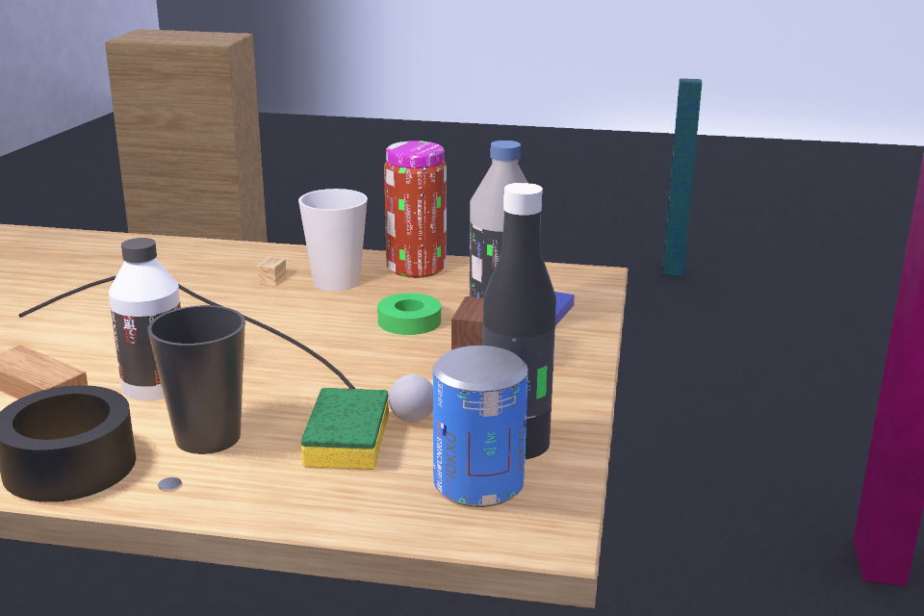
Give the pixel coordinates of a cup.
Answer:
(334, 236)

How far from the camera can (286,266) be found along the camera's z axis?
133.2 centimetres

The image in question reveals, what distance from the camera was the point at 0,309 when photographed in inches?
47.60

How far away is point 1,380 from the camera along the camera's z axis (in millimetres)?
1028

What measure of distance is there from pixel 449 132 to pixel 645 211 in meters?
1.422

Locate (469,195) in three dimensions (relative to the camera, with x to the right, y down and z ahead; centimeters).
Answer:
(3.0, -45.9, 449.1)

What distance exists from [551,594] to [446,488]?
123 millimetres

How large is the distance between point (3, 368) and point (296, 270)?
38.6cm

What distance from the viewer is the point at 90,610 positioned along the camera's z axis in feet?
6.963

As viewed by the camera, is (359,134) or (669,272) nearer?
(669,272)

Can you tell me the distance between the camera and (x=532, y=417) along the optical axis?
3.007 feet

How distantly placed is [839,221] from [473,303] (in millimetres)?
3469

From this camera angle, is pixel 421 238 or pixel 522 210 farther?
pixel 421 238

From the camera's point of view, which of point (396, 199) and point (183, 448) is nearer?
point (183, 448)

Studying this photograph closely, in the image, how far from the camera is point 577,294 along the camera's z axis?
1259 mm

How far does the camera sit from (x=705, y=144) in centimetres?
522.8

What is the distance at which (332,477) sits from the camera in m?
0.904

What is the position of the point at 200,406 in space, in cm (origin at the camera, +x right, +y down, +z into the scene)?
(-21.7, 8.2, 91.1)
